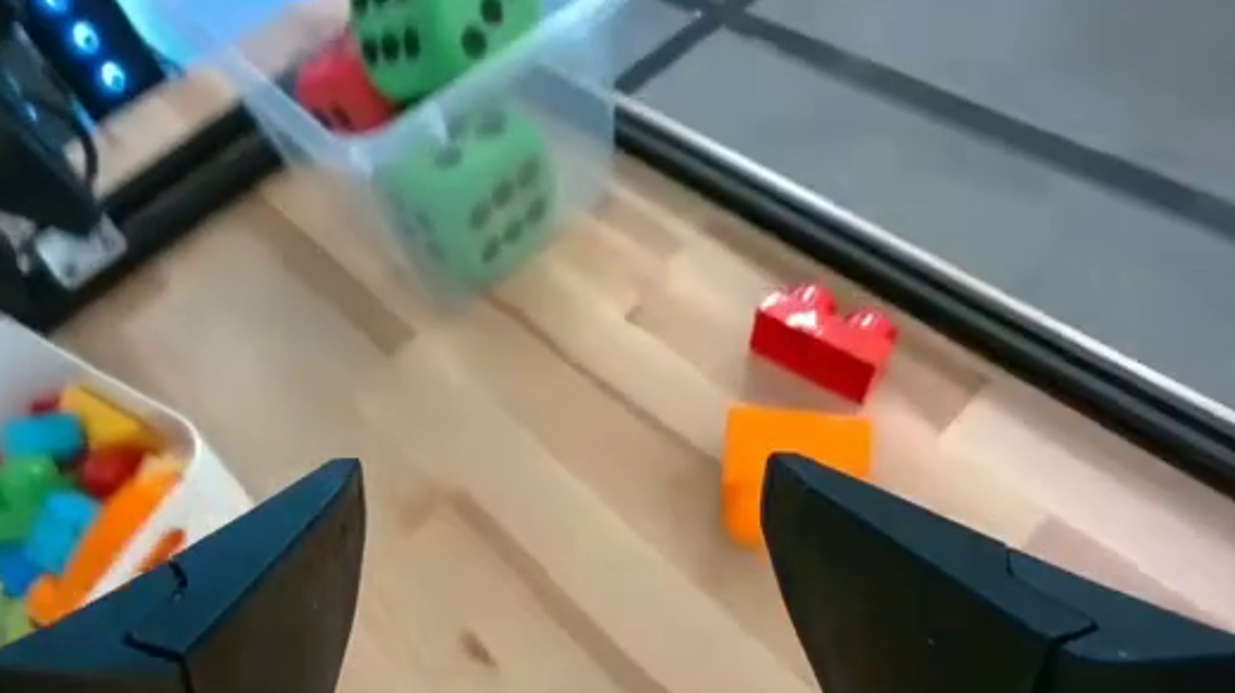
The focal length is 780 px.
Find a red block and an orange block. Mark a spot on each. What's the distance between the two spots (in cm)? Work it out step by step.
Red block: at (830, 347), depth ≈ 37.2 cm
Orange block: at (91, 566), depth ≈ 34.0 cm
Gap across the image ≈ 35.4 cm
Depth gap = 37.2 - 34.0 = 3.2 cm
Distance = √(gap across the image² + depth gap²) = √(35.4² + 3.2²) = 35.5 cm
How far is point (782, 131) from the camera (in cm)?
178.6
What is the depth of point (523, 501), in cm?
39.1
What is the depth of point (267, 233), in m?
0.541
